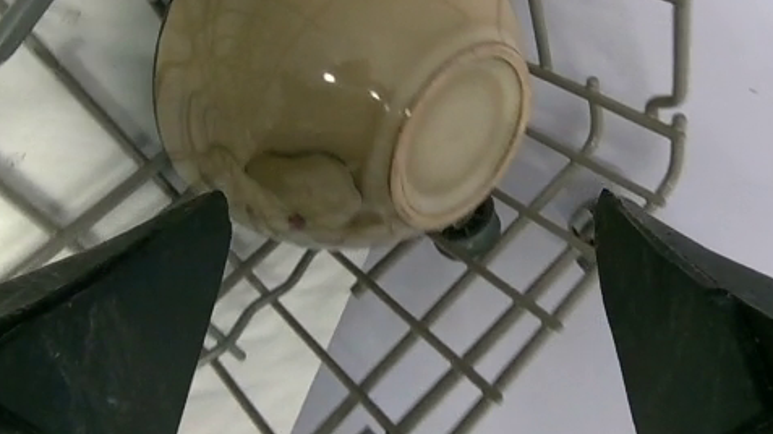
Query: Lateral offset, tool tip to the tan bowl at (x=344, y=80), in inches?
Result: left 0.5 inches
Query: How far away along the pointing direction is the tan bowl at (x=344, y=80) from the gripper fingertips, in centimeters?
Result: 1.8 centimeters
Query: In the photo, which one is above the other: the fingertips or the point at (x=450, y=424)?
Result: the fingertips
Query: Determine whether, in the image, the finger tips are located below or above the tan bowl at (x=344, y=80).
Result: below
